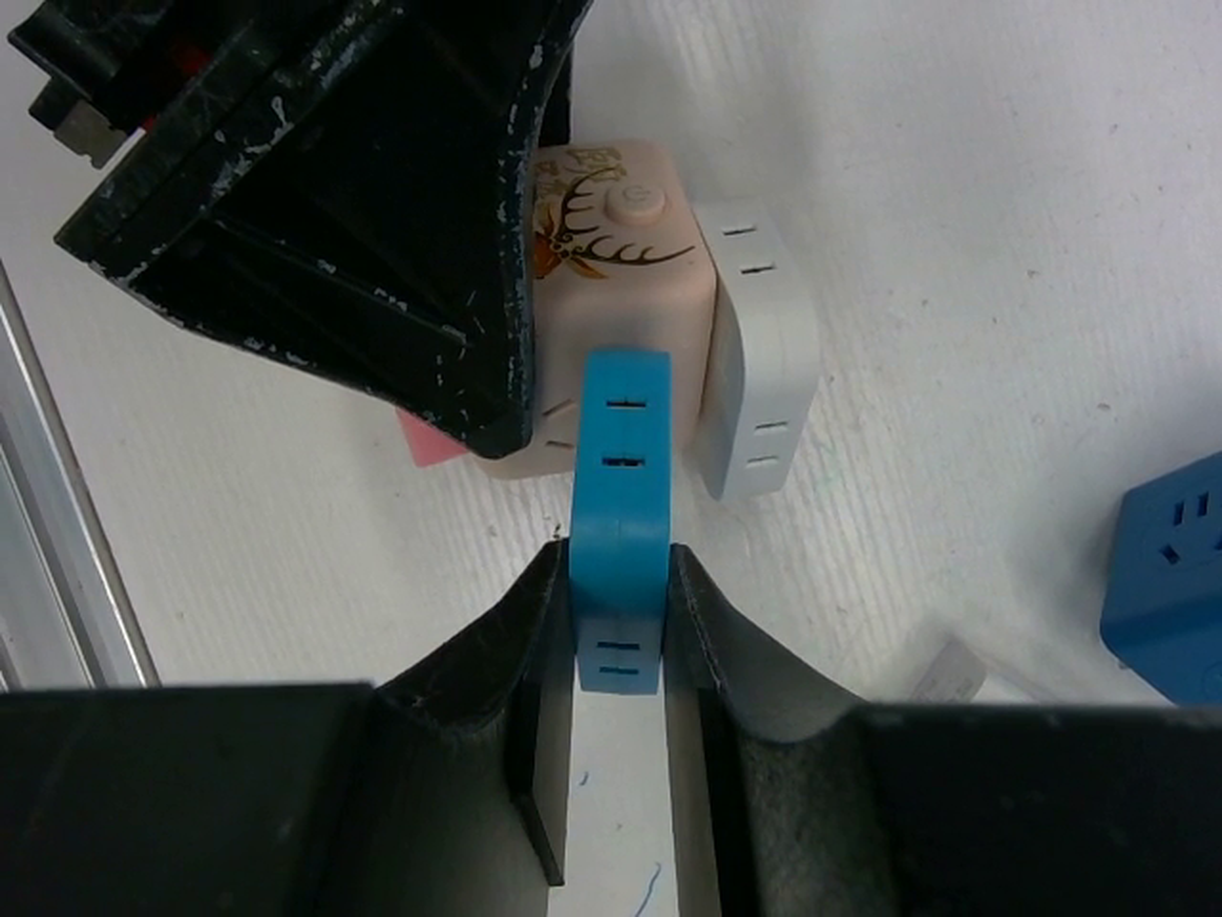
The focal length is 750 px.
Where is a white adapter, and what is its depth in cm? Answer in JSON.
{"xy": [760, 377], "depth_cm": 15.2}
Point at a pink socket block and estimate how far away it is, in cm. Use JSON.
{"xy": [625, 277], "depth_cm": 14.6}
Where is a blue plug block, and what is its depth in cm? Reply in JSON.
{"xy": [1159, 621], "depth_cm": 17.5}
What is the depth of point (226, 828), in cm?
3.1
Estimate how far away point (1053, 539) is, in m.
0.221
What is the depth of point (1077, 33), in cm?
20.4
